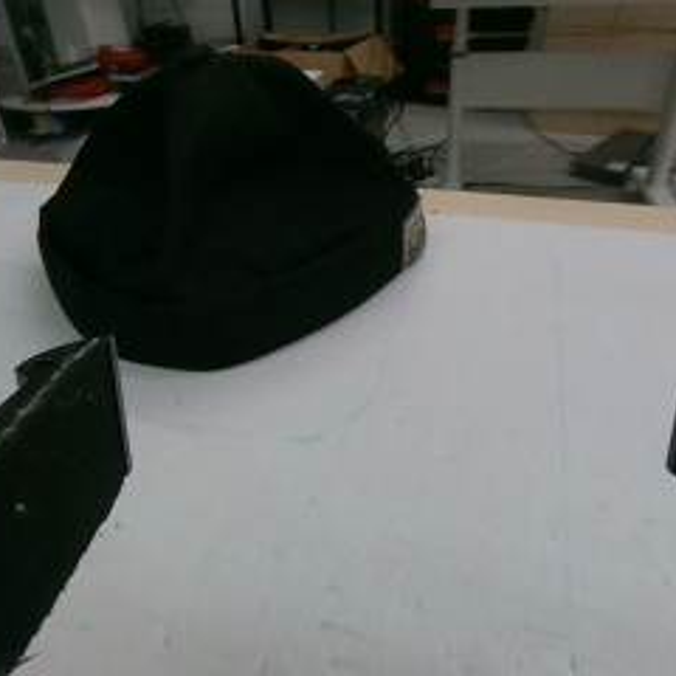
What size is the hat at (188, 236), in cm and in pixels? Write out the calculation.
Physical span ≈ 16.1 cm
Edge pixels: (74, 320), (349, 119)
Apparent span = √((349 - 74)² + (320 - 119)²) = 341 px
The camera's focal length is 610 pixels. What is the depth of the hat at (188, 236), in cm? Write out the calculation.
Depth = focal length × physical span / apparent span = 610 × 16.1 / 341 = 28.8 cm
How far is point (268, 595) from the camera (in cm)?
17.6
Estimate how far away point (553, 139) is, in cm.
243.8
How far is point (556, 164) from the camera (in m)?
2.23
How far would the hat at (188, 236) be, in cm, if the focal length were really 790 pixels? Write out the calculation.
Depth = focal length × physical span / apparent span = 790 × 16.1 / 341 = 37.3 cm
